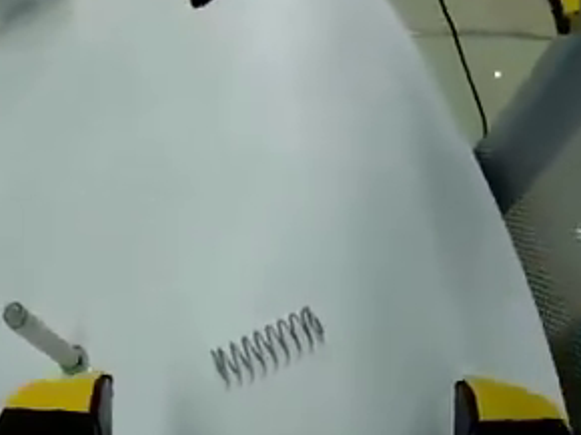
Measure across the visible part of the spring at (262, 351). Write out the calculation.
True size ~ 5.4 cm
Edge pixels: (219, 372), (321, 323)
Size in pixels = sqrt((321 - 219)**2 + (372 - 323)**2) = 113 px
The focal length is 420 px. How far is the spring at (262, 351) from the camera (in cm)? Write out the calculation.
Distance from the camera = focal length * true size / size in pixels = 420 * 5.4 / 113 = 20.1 cm
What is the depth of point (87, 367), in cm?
18.4
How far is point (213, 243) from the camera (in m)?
0.23
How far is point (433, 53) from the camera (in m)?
1.80
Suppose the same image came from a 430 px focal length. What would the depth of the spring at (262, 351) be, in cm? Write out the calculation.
Distance from the camera = focal length * true size / size in pixels = 430 * 5.4 / 113 = 20.5 cm
